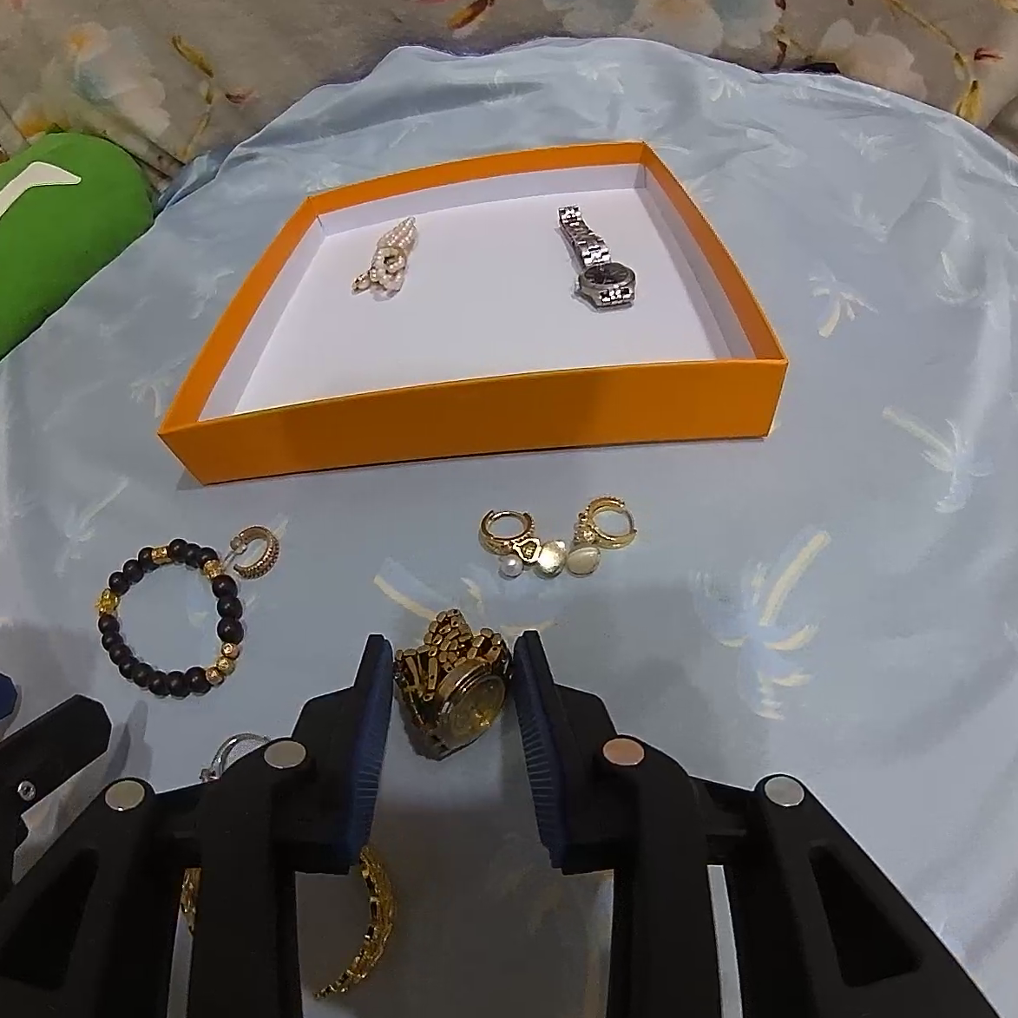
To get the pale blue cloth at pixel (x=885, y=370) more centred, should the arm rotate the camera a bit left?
No.
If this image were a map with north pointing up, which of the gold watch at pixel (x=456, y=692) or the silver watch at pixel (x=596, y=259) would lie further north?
The silver watch.
